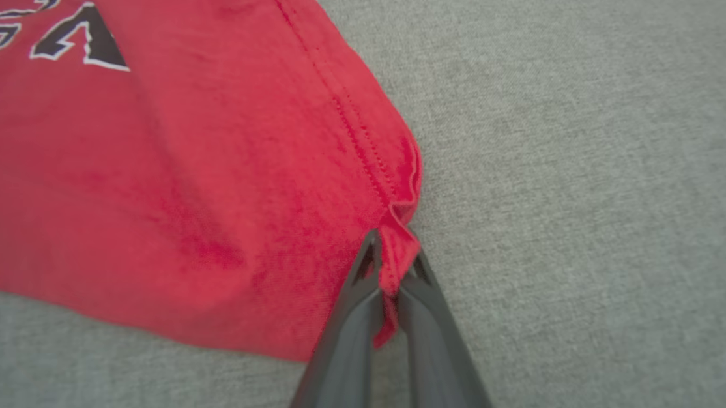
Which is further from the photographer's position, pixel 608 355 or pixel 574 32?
pixel 574 32

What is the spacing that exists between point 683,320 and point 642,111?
7.4 centimetres

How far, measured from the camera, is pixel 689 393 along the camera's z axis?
70 mm

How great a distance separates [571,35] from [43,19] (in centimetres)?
25.9

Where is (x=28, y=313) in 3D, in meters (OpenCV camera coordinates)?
(-0.100, 0.033, 0.094)

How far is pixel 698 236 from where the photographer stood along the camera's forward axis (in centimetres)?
8.6

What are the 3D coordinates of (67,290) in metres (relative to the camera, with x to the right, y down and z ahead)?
(-0.088, 0.026, 0.095)

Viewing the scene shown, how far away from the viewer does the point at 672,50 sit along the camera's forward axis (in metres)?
0.125

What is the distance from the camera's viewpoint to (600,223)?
0.090 meters

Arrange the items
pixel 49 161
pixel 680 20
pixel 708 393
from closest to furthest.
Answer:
pixel 708 393 < pixel 49 161 < pixel 680 20

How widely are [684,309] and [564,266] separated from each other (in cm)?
3.2

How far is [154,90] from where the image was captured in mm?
121

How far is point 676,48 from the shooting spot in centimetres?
12.5

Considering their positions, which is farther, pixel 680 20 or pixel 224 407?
pixel 680 20

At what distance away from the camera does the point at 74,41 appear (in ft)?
0.491

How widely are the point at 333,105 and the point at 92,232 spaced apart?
87mm

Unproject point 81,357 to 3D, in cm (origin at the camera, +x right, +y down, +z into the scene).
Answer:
(-7.7, 4.2, 8.7)

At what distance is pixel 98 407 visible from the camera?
0.267 ft

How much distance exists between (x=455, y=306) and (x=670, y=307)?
0.057m

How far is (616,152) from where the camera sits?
10.1 centimetres

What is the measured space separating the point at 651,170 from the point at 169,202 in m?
0.156

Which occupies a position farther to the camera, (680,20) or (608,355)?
(680,20)

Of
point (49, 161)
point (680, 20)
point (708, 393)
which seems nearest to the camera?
point (708, 393)
